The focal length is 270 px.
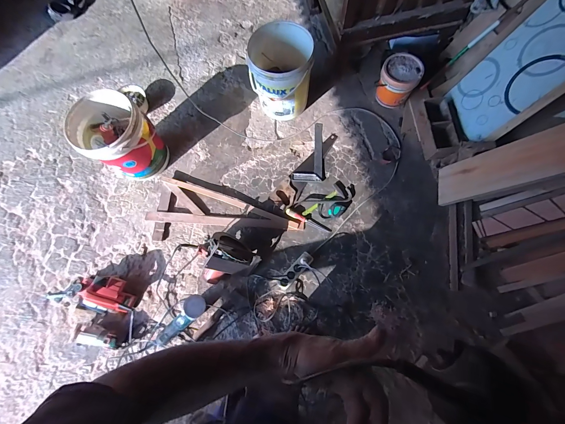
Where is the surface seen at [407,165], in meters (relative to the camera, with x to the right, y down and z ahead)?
(0.650, -0.242, 1.395)

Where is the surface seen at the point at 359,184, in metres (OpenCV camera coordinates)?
(0.394, -0.140, 1.380)

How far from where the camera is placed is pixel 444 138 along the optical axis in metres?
1.34

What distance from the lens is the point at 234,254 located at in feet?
3.87

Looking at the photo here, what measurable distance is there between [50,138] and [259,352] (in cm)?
189.1

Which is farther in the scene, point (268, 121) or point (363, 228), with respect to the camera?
point (268, 121)

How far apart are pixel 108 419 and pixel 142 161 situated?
4.091 feet

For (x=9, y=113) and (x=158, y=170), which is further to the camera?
(x=9, y=113)

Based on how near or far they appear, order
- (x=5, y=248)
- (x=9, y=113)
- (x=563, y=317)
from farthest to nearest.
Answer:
(x=9, y=113) → (x=5, y=248) → (x=563, y=317)

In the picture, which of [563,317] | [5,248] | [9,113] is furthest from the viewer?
[9,113]

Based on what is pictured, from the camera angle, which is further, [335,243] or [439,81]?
[439,81]

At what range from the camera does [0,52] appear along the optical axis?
180.2 centimetres

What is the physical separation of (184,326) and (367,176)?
3.688 feet

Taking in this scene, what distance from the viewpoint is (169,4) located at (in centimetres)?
180.5

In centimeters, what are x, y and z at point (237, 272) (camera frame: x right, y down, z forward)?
(-20.7, 28.2, 124.2)

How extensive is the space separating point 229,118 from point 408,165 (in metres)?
1.01

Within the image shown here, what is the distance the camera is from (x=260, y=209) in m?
1.36

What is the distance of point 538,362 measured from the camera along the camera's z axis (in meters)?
1.09

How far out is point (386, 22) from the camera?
4.258 feet

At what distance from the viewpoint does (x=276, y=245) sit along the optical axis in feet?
4.28

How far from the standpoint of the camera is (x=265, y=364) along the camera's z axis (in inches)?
13.37

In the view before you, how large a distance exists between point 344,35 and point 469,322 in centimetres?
145.7

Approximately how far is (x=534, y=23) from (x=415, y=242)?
1.03 m
